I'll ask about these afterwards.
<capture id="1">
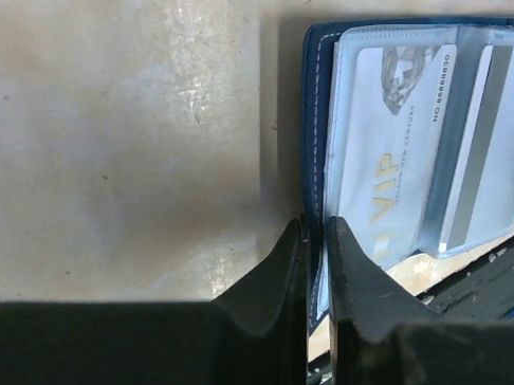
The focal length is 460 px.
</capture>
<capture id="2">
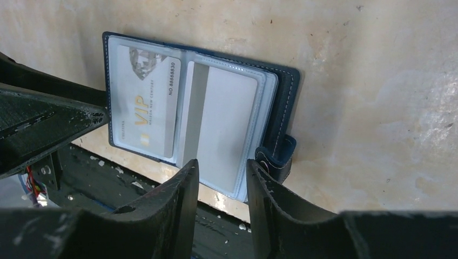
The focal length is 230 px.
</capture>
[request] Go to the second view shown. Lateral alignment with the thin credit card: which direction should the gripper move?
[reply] Left
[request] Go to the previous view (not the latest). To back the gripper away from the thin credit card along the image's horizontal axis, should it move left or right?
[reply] Left
